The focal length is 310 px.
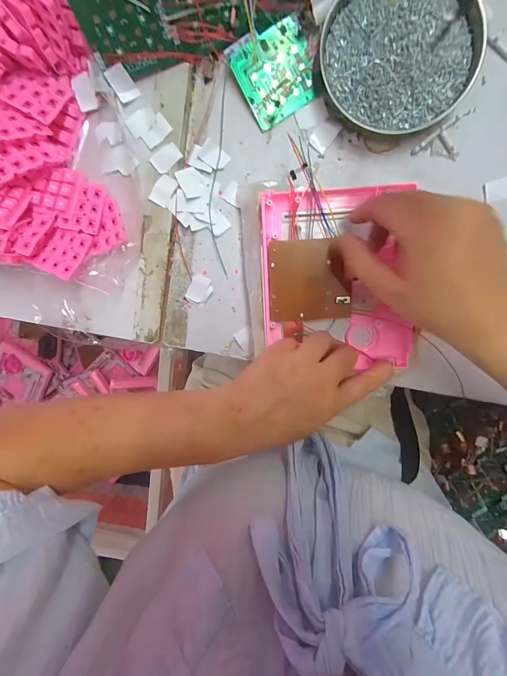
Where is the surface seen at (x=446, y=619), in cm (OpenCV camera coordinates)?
(11.1, 16.2, 18.0)

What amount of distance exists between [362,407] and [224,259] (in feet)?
0.857

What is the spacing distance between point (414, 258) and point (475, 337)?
0.208ft

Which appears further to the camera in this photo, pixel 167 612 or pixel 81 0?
pixel 81 0

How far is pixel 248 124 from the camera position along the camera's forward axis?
0.312m

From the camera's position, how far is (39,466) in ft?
0.783

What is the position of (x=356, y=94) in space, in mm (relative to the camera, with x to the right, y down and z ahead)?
(97, -228, 294)

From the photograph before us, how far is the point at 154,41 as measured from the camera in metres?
0.284

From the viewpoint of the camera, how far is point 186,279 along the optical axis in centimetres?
34.2

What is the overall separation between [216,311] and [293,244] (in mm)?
113

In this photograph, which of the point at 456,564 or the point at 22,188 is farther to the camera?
the point at 22,188

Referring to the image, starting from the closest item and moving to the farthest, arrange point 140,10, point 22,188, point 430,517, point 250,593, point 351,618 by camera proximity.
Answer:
point 351,618
point 250,593
point 430,517
point 140,10
point 22,188

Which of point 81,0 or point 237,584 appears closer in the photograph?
point 237,584

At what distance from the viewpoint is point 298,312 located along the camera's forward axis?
0.296 m

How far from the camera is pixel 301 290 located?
11.48 inches

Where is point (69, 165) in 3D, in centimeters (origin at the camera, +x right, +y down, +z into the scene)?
(-19.2, -18.0, 32.6)

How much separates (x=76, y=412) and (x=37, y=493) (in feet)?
0.200

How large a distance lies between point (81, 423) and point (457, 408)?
71.6 centimetres

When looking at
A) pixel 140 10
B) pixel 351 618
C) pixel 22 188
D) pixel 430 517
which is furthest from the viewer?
pixel 22 188

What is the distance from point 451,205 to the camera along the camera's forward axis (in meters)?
0.188

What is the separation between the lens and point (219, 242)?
33.1cm

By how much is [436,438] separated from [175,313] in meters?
0.638

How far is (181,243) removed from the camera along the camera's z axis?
334mm
